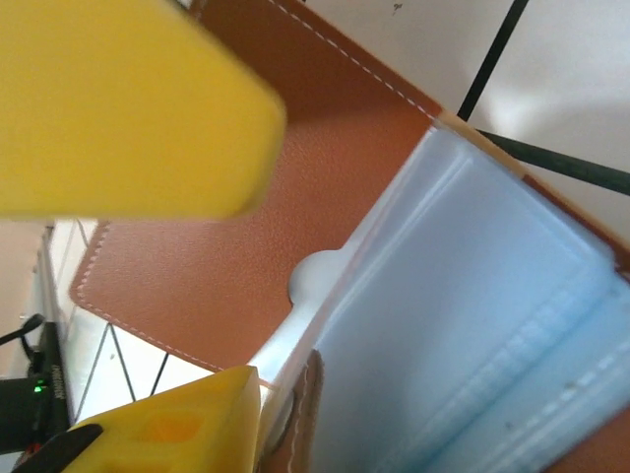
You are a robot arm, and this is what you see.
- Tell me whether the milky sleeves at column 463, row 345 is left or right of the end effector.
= right
